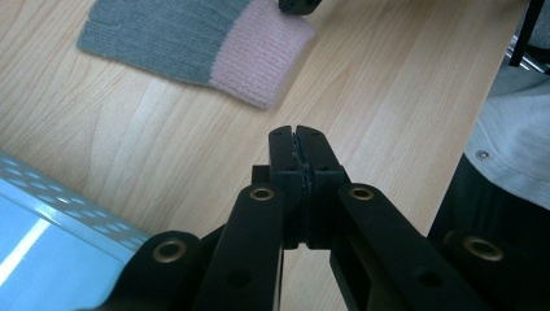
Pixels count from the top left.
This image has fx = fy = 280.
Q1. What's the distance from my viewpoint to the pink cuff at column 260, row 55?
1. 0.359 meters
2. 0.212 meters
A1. 2

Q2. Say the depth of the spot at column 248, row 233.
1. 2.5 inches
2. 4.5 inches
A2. 1

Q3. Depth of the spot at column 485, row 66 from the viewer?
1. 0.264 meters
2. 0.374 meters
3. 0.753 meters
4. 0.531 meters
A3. 1

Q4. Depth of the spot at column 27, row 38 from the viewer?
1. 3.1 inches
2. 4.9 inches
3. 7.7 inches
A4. 3

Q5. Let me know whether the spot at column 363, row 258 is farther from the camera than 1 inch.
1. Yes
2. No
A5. 1

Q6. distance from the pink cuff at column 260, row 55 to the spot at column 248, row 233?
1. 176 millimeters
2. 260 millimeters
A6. 1

